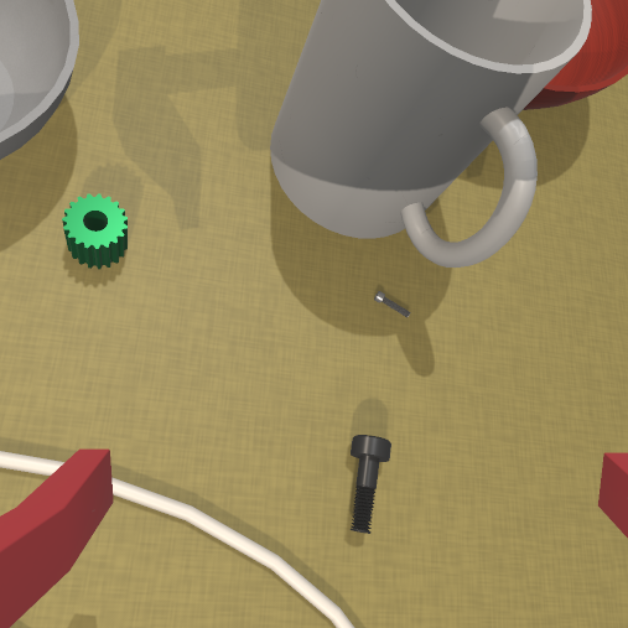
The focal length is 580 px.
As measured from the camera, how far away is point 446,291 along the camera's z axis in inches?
10.57

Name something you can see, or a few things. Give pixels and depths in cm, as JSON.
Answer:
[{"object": "bolt", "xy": [367, 476], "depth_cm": 21.8}, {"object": "mug", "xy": [421, 94], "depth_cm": 17.7}, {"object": "gear", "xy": [95, 219], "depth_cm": 21.9}]

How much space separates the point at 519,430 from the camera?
256mm

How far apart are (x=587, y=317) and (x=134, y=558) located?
0.230 metres

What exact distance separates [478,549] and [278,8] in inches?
10.64

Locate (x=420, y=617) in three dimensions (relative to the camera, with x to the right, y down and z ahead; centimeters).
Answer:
(4.0, 11.3, 21.9)

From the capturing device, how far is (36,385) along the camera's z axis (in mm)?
205

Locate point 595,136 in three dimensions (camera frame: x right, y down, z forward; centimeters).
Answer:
(16.0, -10.1, 33.2)

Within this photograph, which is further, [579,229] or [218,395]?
[579,229]

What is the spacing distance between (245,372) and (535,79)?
14.3cm

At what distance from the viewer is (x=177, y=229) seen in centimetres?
24.0

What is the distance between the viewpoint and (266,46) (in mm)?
284

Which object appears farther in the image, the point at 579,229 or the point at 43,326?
the point at 579,229

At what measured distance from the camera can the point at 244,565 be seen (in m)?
0.207

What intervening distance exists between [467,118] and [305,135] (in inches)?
2.61

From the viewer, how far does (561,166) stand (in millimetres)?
316

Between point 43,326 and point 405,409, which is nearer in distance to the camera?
point 43,326

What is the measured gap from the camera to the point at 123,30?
0.263 m
